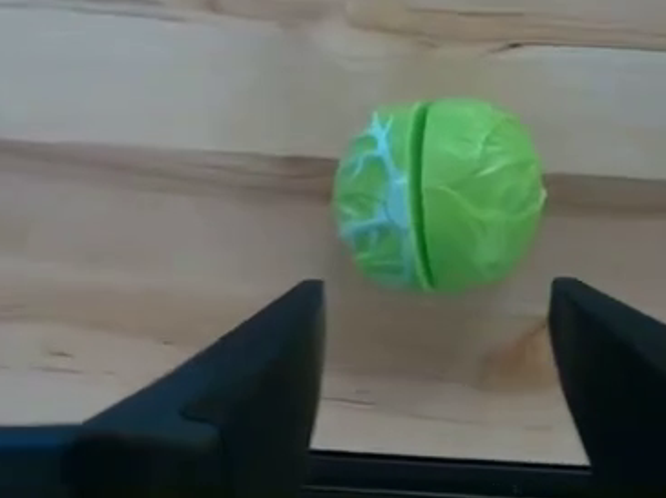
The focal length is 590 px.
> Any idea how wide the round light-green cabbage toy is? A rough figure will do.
approximately 51mm
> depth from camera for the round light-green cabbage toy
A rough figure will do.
approximately 133mm
